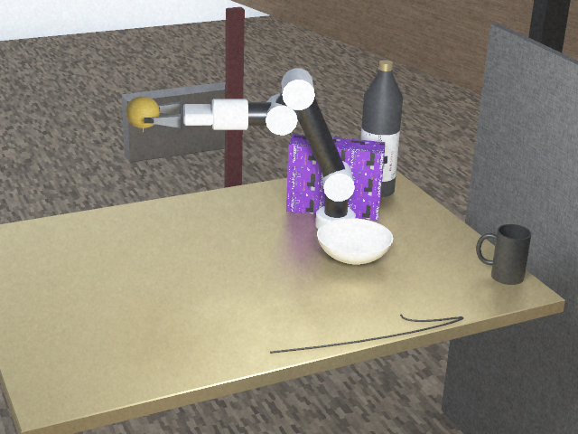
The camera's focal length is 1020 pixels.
**Which is closer to the camera if you compare the box at (311, 176) and point (278, 162)? Answer in JSON.**
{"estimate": "box at (311, 176)"}

**i need the depth for point (189, 70)
Answer in meters. Answer in JSON.**
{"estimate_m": 5.70}

**how about the bottle at (384, 120), is it farther than 3 meters from the camera
Answer in JSON.**
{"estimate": false}

**depth from camera for the mug at (508, 253)
Answer in meters. Answer in JSON.**
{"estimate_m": 1.99}

**Please give distance of point (573, 34) from the mug at (508, 253). Answer in meters. Answer in JSON.**
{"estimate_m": 3.28}

